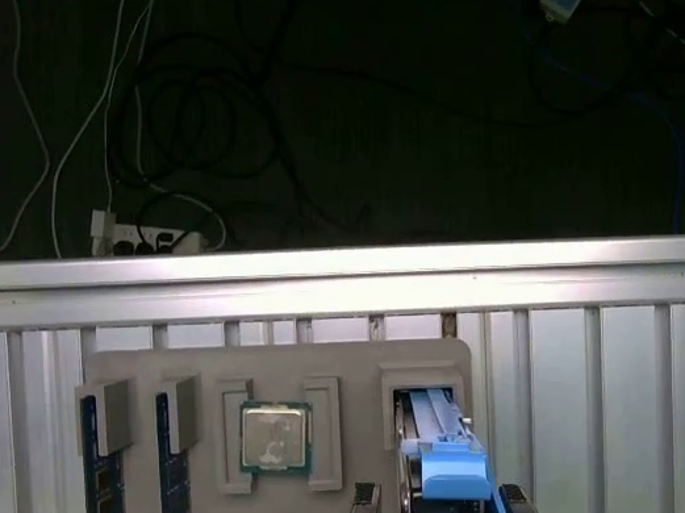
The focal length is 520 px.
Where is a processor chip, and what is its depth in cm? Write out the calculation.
Location: (275, 428)
Opposite edges: (275, 403), (275, 471)
Apparent size = 471 − 403 = 68 px
Real size ≈ 3.6 cm
Depth = focal length × real size ÷ apparent size = 520 × 3.6 ÷ 68 = 27.5 cm
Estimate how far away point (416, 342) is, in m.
0.282
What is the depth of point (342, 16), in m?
1.089
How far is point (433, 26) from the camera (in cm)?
109.3
